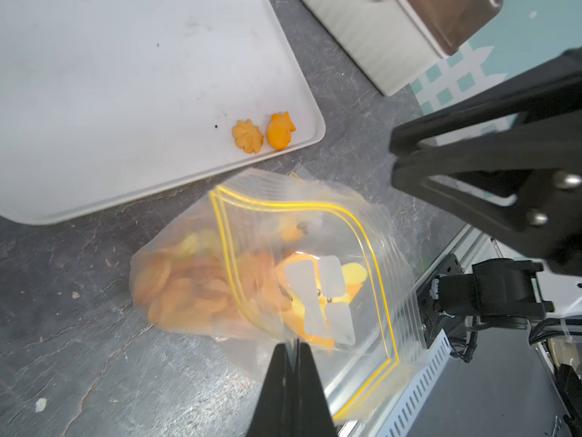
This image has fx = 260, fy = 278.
depth from camera for the spot at (150, 110)
(a) 13.8 cm (b) 6.9 cm (c) 27.6 cm
(c)

Please tell me the depth of the spot at (25, 369) as seen from the camera.
(a) 12.1 cm (b) 18.6 cm
(b)

What's the depth to the spot at (283, 330)?
(a) 14.5 cm (b) 10.0 cm
(b)

ok so the spot at (135, 66) and the spot at (22, 152), which one is further away from the camera in this shot
(a) the spot at (135, 66) (b) the spot at (22, 152)
(a)

What depth would a depth sensor at the camera report for the spot at (414, 58)?
(a) 64.7 cm (b) 45.4 cm
(b)

